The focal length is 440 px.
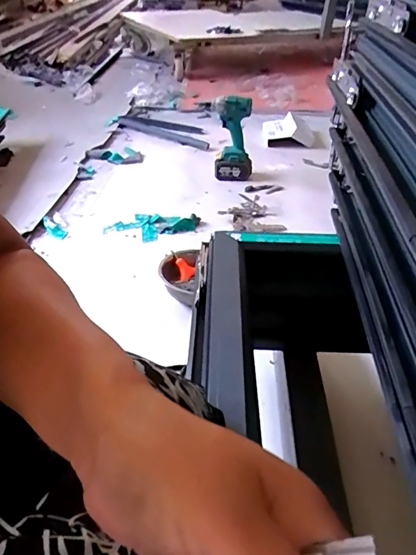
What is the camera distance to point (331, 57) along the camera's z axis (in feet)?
8.17

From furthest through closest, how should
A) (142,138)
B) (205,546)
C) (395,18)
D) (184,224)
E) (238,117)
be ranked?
(142,138) → (238,117) → (184,224) → (395,18) → (205,546)

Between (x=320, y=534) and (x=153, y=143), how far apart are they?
1.78m

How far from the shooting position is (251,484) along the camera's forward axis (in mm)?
144

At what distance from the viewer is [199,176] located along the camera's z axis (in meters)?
1.52

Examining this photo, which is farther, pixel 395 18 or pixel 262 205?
pixel 262 205

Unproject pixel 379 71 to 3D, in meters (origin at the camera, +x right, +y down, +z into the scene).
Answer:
(0.163, -0.196, 0.422)

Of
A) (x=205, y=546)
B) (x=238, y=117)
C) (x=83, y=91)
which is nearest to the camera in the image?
(x=205, y=546)

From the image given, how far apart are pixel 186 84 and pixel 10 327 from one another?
2571 millimetres

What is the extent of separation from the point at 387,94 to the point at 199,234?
32.75 inches

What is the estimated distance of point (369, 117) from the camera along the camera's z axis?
420 mm

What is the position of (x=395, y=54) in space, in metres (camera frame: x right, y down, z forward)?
(0.162, -0.193, 0.384)

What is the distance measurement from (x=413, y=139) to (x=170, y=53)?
255.3 cm

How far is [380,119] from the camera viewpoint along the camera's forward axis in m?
0.39

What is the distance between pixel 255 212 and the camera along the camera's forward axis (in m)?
1.33

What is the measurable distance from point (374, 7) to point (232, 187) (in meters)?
0.98

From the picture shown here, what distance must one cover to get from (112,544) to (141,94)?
89.25 inches

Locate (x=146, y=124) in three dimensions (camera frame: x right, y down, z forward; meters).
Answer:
(-0.269, -0.667, 1.931)

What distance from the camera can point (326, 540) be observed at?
0.14m

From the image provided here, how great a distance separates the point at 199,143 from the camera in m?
1.75

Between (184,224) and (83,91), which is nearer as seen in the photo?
(184,224)

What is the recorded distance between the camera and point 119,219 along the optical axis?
1.27 meters

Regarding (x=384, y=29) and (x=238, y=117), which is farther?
(x=238, y=117)
